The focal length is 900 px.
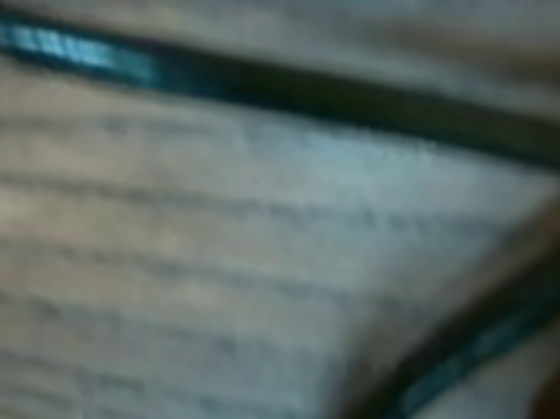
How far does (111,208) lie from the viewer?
0.383ft

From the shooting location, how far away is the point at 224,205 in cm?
11.3

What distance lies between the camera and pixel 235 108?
11.0 centimetres

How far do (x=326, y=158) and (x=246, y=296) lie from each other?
0.80 inches

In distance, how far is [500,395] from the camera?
110 mm

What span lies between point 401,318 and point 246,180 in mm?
24

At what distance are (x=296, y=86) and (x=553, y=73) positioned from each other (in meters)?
0.027

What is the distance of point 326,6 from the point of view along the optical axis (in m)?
0.105

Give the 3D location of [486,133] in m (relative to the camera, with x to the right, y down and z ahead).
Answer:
(0.022, -0.008, 0.103)

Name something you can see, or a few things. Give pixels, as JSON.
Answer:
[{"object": "crossing cables", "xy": [26, 42]}]

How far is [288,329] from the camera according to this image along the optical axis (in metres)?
0.114

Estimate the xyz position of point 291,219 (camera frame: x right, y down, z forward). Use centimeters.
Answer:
(0.1, 0.1, 11.1)

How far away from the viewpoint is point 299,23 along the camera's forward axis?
0.106 m

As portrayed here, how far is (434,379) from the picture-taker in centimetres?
11.1
